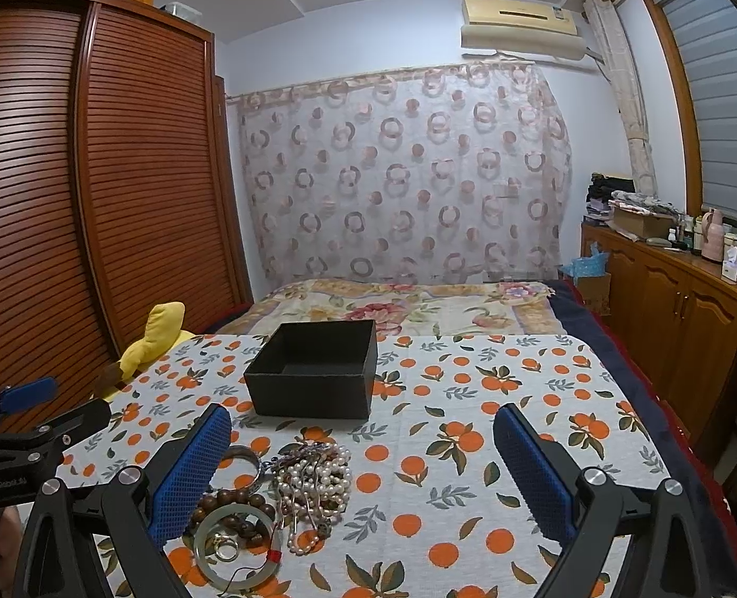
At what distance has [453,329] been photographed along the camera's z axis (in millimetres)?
1115

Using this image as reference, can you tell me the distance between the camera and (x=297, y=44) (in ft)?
5.999

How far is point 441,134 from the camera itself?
1912 millimetres

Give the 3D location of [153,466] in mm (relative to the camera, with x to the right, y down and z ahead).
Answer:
(-59, 45, 66)

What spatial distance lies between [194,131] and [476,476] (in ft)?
4.804

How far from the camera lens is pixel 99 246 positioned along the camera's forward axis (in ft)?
2.277

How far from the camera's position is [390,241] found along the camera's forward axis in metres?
2.219

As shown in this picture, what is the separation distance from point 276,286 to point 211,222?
1235 mm

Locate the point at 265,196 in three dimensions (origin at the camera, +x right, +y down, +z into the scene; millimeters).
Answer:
(-756, -768, 2246)

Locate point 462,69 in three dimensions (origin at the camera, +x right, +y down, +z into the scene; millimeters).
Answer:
(632, -1557, 1717)

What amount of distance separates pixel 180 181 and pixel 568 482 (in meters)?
1.354

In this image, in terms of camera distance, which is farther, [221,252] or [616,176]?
[616,176]

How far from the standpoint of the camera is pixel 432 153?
1.971 meters

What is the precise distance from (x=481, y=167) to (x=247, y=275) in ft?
6.056

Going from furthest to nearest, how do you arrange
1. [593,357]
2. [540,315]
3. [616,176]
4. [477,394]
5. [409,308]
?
[616,176]
[409,308]
[540,315]
[593,357]
[477,394]

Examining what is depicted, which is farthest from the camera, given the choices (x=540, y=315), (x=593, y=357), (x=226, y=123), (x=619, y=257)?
(x=226, y=123)

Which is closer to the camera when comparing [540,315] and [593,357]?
[593,357]

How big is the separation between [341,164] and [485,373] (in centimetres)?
202.8

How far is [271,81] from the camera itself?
6.416 ft

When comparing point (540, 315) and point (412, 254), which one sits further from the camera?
point (412, 254)

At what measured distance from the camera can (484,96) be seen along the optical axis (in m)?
1.753

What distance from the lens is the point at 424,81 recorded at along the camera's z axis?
70.79 inches

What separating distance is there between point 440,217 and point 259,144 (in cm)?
142.1
